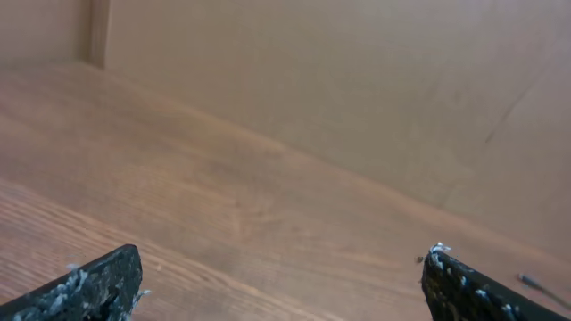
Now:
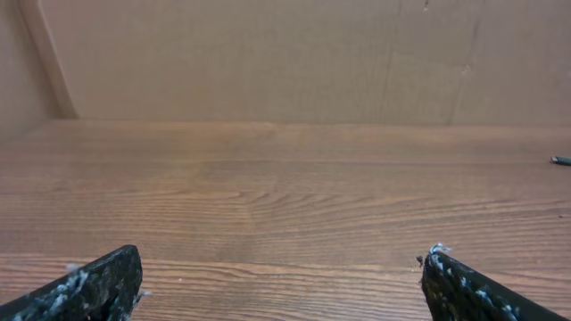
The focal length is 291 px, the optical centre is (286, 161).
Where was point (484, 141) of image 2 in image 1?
[464, 234]
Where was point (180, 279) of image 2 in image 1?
[159, 267]
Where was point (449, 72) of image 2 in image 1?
[454, 162]
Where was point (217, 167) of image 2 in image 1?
[221, 168]
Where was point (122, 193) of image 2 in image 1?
[126, 160]
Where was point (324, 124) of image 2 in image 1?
[328, 164]
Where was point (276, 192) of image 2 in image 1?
[269, 213]
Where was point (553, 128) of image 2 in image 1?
[524, 245]
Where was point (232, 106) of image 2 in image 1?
[252, 115]
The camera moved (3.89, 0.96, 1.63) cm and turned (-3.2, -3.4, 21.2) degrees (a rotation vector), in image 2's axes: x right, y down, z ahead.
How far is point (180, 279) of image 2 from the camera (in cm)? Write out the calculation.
In image 1: (159, 267)
Lens distortion: small
With the camera's turn undone = (159, 267) rotated by (3.2, 3.4, -21.2) degrees = (223, 281)
Parallax in x = 223 - 180 = 43 px
Pixels from centre = 223 - 286 = -63 px
Depth = (focal length * move right - pixels from centre * move ahead) / parallax = (291 * 3.89 - (-63) * 1.63) / 43 = (1131.99 - (-102.69)) / 43 = 1234.68 / 43 = 28.7 cm
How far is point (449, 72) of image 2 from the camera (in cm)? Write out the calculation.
In image 1: (454, 162)
Lens distortion: small
With the camera's turn undone = (454, 162) rotated by (3.2, 3.4, -21.2) degrees = (464, 79)
Parallax in x = 464 - 449 = 15 px
Pixels from centre = 464 - 286 = 178 px
Depth = (focal length * move right - pixels from centre * move ahead) / parallax = (291 * 3.89 - 178 * 1.63) / 15 = (1131.99 - 290.14) / 15 = 841.85 / 15 = 56.1 cm
